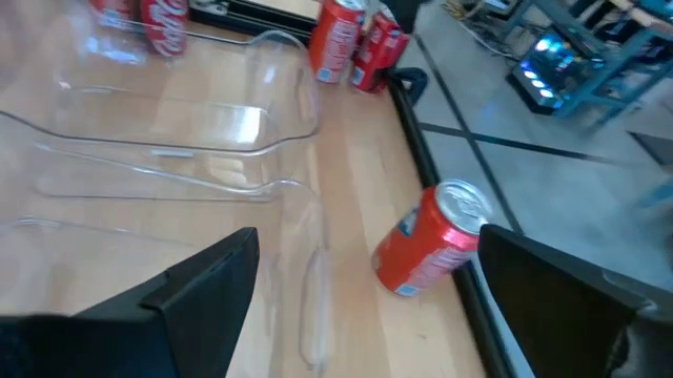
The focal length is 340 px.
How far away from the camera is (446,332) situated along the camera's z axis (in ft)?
1.11

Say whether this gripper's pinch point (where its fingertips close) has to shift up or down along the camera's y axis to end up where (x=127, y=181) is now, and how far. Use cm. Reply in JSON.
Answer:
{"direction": "up", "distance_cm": 2.7}

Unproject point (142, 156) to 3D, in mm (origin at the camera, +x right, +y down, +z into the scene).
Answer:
(-199, -34, 349)

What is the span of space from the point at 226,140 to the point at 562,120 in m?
3.13

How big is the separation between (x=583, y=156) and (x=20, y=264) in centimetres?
305.7

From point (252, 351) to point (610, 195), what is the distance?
278.1cm

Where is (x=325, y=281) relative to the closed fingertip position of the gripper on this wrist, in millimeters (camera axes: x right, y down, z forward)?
(-21, 71, 222)

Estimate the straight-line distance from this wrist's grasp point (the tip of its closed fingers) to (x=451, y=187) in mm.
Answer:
200

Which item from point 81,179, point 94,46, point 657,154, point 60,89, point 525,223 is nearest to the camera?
point 81,179

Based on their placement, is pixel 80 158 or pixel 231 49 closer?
pixel 80 158

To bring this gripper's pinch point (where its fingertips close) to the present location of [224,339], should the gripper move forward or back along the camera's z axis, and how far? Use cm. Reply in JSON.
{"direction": "back", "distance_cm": 2.7}

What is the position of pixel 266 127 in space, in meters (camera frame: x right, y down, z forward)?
(-0.088, -0.079, 0.434)

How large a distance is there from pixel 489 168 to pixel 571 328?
2.13 m

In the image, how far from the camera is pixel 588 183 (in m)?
2.29

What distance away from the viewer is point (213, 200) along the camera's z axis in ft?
1.13

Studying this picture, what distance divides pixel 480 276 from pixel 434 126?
1.86 metres

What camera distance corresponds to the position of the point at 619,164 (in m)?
2.61

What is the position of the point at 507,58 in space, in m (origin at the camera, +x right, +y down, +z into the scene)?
(1.620, -1.247, 3.210)

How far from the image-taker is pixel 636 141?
3.00 metres

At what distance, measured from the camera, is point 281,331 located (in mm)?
290

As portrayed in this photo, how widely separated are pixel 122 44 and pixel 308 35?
28.4 centimetres

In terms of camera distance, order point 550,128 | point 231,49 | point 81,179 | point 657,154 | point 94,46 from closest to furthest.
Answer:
point 81,179 → point 94,46 → point 231,49 → point 550,128 → point 657,154

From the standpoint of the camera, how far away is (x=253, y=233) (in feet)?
0.33

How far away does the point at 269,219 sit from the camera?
353mm

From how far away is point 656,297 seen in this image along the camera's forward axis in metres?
0.07

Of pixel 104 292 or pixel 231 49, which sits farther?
pixel 231 49

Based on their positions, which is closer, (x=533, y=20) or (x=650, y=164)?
(x=650, y=164)
